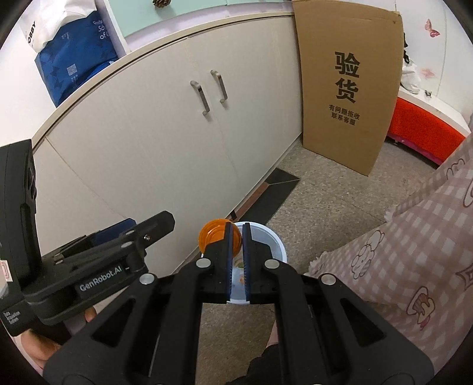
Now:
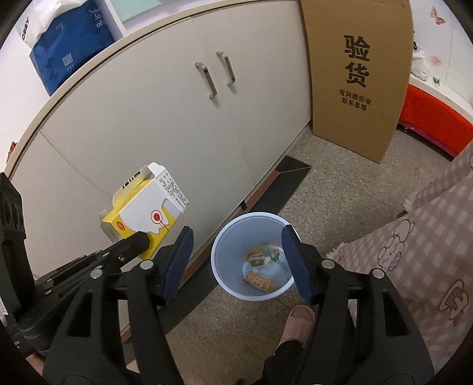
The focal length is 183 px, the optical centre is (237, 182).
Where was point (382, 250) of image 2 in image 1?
[356, 258]
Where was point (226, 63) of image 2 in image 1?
[219, 81]
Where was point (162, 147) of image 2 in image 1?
[157, 159]
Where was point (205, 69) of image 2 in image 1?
[199, 87]
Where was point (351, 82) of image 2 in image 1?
[340, 97]
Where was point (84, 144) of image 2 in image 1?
[87, 154]
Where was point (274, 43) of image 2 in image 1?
[266, 60]
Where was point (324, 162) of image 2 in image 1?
[312, 175]
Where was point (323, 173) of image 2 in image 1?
[311, 186]
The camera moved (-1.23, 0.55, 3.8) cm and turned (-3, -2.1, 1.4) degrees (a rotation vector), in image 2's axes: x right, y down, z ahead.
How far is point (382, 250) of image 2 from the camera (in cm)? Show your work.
Match in image 1: (356, 258)
Lens distortion: too large to triangulate
Estimated depth: about 19.8 cm
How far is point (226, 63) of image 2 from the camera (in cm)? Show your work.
Match in image 1: (219, 81)
Lens distortion: too large to triangulate
Estimated depth: about 38.3 cm
